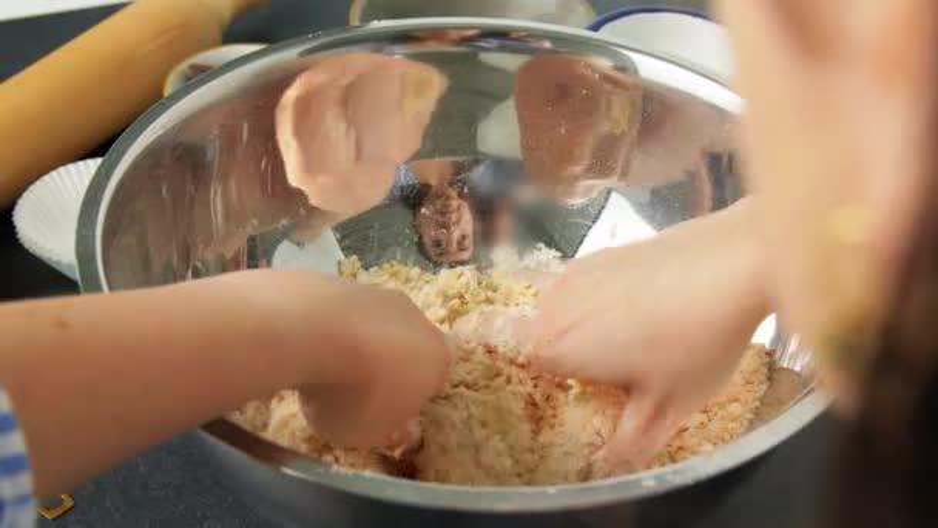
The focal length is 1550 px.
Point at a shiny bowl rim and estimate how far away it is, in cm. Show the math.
Pixel: (409, 487)
Endpoints: (125, 135), (681, 487)
Apparent span = √((681 − 125)² + (487 − 135)²) = 658 px
Actual span ≈ 24.0 cm
Distance from the camera = focal length × actual span ÷ apparent span = 1550 × 24.0 ÷ 658 = 56.5 cm
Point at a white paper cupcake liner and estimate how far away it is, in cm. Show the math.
Pixel: (54, 215)
Endpoints: (42, 260), (68, 165)
Apparent span = √((68 − 42)² + (260 − 165)²) = 98 px
Actual span ≈ 5.0 cm
Distance from the camera = focal length × actual span ÷ apparent span = 1550 × 5.0 ÷ 98 = 79.1 cm
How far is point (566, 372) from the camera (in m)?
0.706
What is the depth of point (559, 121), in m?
0.818
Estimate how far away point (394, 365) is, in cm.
62.1
